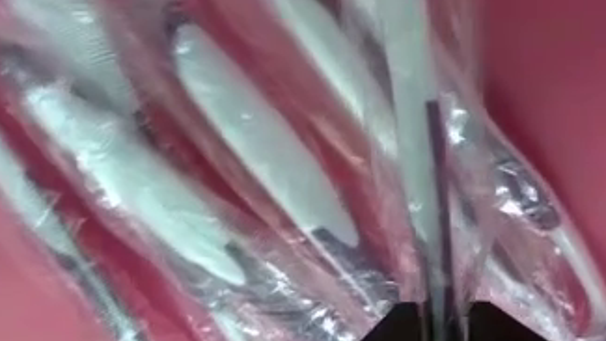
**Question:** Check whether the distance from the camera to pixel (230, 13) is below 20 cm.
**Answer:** Yes.

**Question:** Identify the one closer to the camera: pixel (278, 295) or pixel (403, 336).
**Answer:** Pixel (403, 336) is closer.

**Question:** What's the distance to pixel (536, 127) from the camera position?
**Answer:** About 13.0 cm from the camera.

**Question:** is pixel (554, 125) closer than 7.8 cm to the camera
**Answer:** No.

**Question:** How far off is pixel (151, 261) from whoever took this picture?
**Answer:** 15.4 cm or so.

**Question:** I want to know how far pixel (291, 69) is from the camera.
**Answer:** Around 12.5 cm.

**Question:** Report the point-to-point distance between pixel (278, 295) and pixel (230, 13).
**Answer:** That's roughly 6.9 cm.

